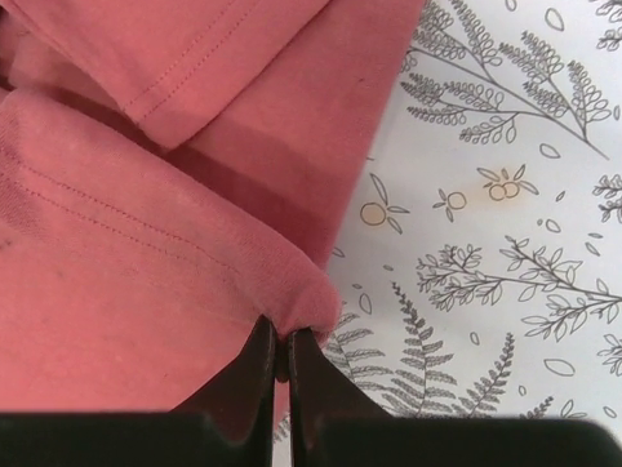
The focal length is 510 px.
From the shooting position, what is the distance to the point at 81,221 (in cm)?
16.3

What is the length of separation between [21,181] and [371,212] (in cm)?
11.6

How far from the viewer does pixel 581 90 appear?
0.499 ft

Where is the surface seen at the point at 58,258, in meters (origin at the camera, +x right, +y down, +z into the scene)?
(-0.095, 0.009, 0.187)

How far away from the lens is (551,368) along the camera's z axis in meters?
0.176

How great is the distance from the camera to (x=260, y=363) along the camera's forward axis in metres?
0.102

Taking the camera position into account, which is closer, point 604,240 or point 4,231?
point 604,240

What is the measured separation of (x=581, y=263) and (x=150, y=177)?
0.138 m

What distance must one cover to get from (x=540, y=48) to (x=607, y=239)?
2.44 inches

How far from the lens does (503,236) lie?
0.551 feet

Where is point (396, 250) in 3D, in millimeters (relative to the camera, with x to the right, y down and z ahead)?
(29, 6, 177)

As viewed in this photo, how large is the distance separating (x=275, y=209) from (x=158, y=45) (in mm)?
65

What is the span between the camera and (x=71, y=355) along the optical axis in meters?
0.196

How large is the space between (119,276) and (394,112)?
11.2 cm

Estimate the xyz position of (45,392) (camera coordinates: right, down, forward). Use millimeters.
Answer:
(-111, 67, 203)

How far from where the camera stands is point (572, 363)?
0.570 ft

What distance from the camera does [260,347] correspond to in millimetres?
113

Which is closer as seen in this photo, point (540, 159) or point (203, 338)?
point (540, 159)

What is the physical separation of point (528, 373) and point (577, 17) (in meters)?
0.114

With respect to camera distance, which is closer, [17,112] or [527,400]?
[17,112]

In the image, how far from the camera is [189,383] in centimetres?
18.9
